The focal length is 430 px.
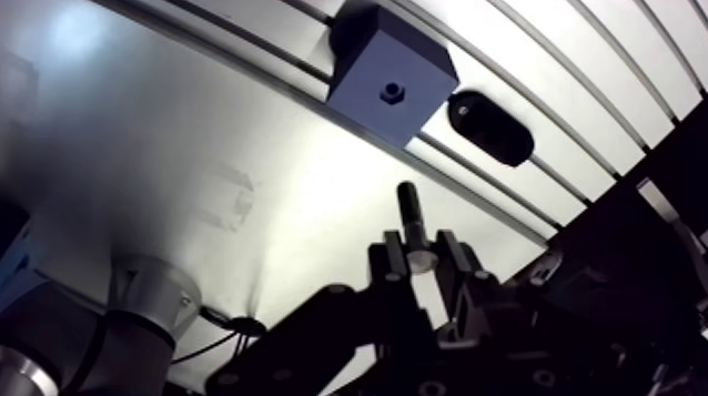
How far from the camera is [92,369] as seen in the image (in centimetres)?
40.6

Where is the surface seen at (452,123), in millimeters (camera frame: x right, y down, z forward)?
(93, -71, 394)

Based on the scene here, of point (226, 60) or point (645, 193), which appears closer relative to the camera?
point (226, 60)

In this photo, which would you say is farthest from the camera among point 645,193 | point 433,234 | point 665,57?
point 645,193

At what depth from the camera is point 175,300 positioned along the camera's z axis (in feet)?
1.793

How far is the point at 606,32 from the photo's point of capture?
0.331 metres

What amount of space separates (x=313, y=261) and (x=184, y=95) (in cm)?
25.9

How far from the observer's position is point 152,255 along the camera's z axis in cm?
54.5

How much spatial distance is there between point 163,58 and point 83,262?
15.85 inches

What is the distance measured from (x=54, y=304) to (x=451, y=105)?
49.8 centimetres

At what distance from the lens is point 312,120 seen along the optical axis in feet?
1.312

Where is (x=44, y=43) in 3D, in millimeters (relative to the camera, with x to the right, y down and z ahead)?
(-324, -165, 340)

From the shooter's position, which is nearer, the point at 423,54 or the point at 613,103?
the point at 423,54

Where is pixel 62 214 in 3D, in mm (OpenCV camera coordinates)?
(-416, 22, 506)

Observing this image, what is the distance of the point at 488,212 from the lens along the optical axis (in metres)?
0.465

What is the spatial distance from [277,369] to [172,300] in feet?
1.684

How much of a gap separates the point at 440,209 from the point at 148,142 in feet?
1.081

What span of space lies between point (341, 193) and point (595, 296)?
7.356 ft

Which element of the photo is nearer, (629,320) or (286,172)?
(286,172)

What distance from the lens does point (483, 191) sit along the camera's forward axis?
461 mm

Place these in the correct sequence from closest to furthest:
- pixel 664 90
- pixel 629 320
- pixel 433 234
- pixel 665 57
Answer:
pixel 665 57 → pixel 664 90 → pixel 433 234 → pixel 629 320

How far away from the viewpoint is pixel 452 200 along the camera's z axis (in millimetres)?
456

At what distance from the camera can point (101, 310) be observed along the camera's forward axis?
2.153 ft
